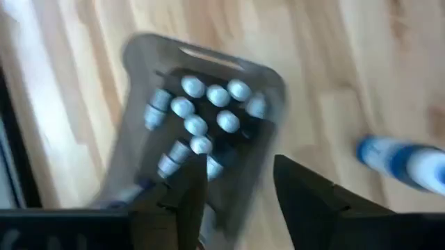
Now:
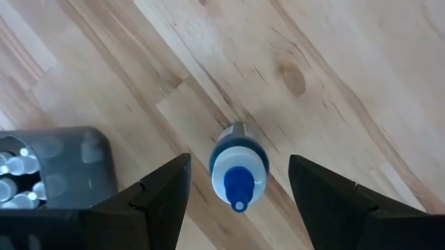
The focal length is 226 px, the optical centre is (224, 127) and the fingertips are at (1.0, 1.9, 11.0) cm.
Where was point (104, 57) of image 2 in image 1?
[296, 40]
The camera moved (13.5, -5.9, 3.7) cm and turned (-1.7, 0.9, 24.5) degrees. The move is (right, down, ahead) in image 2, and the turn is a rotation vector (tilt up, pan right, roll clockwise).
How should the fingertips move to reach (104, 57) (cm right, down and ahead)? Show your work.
Match in image 1: (296, 40)
Lens distortion: small
Corrected for the turn = (296, 40) rotated by (1.7, -0.9, -24.5) degrees = (249, 11)
Shift in x = 249 − 104 = 145 px
Pixels from centre = 249 − 224 = 25 px
Depth = (focal length × move right − pixels from centre × move ahead) ÷ shift = (226 × 13.5 − 25 × 3.7) ÷ 145 = (3051 − 92.5) ÷ 145 = 2958.5 ÷ 145 = 20.4 cm
Right of the camera = (x − centre x) × depth ÷ focal length = (104 − 224) × 20.4 ÷ 226 = -10.8 cm
Down from the camera = (y − centre y) × depth ÷ focal length = (57 − 127) × 20.4 ÷ 226 = -6.3 cm
Offset = (right, down, depth) − fingertips = (-10.8, -6.3, 20.4) − (1.0, 1.9, 11.0) = (-11.8, -8.2, 9.4) cm
Between the fingers? no
